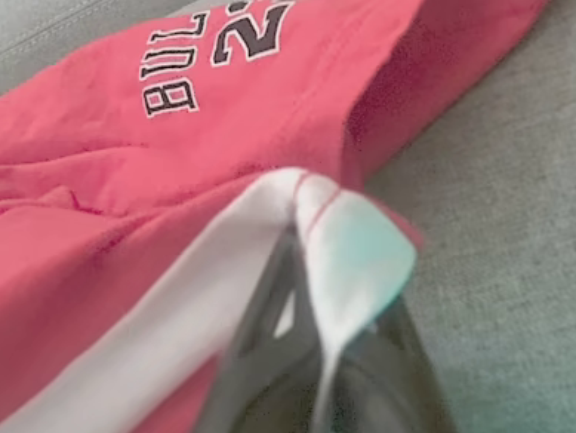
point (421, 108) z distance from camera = 7.3in.
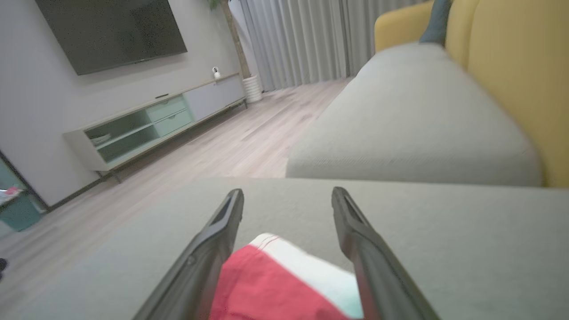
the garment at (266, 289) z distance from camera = 6.8in.
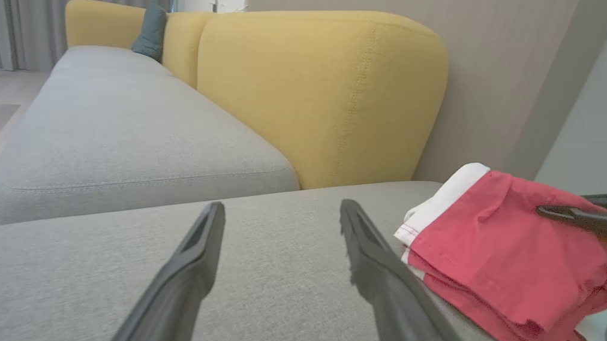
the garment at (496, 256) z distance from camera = 10.6in.
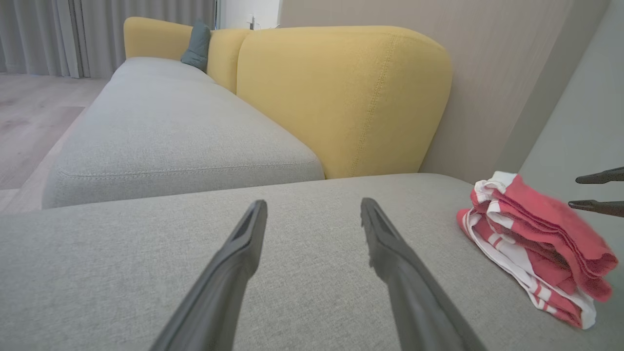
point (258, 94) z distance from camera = 43.2in.
